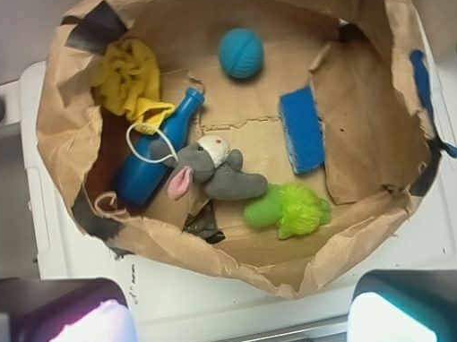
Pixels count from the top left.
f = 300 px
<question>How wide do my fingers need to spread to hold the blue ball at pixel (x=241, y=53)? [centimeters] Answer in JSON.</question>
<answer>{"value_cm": 3.7}</answer>
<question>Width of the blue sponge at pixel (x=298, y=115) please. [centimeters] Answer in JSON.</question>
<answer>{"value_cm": 2.9}</answer>
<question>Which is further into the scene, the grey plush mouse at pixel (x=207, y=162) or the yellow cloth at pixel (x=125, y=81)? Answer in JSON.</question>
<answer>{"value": "yellow cloth"}</answer>
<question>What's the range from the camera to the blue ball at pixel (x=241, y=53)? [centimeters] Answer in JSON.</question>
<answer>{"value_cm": 23.8}</answer>
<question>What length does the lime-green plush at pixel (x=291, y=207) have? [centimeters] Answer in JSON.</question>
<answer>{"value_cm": 7.2}</answer>
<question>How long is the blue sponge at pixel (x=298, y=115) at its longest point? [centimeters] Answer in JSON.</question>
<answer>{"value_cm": 6.8}</answer>
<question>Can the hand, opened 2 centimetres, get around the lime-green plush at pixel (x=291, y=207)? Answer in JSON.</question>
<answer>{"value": false}</answer>
